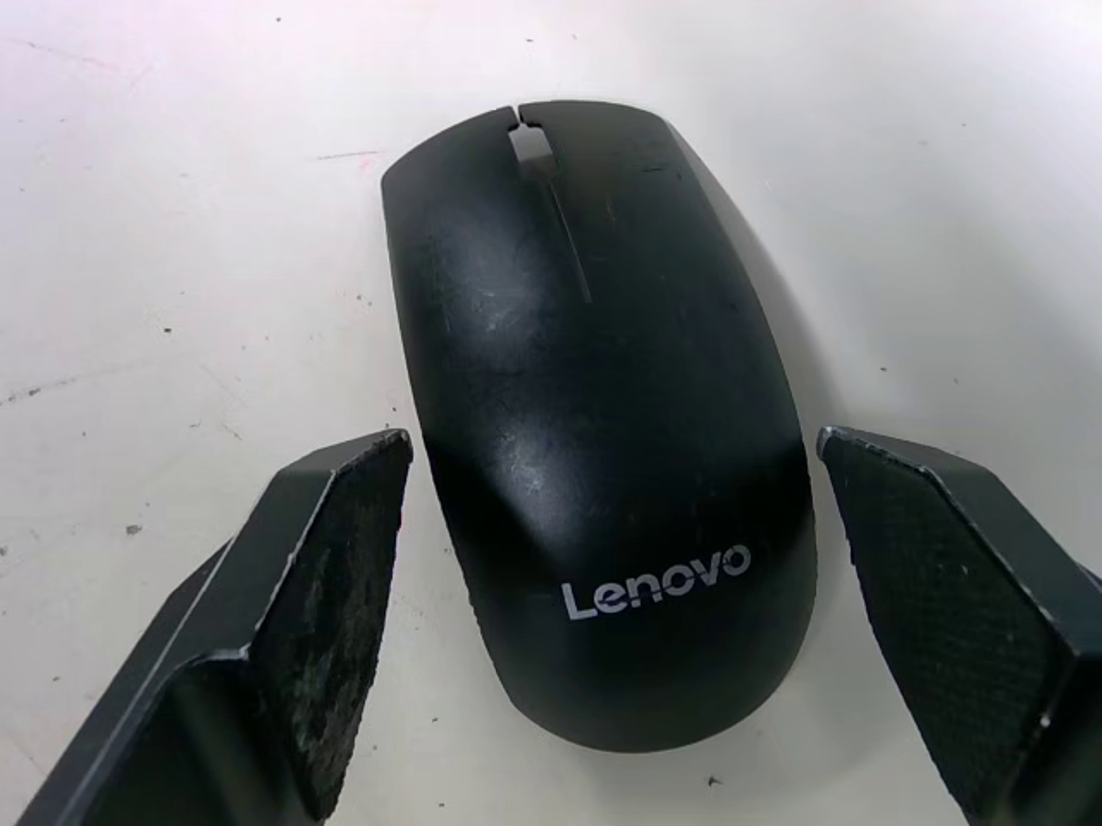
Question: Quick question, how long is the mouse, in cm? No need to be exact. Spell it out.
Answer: eleven centimetres

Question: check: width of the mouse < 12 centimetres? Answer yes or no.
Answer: yes

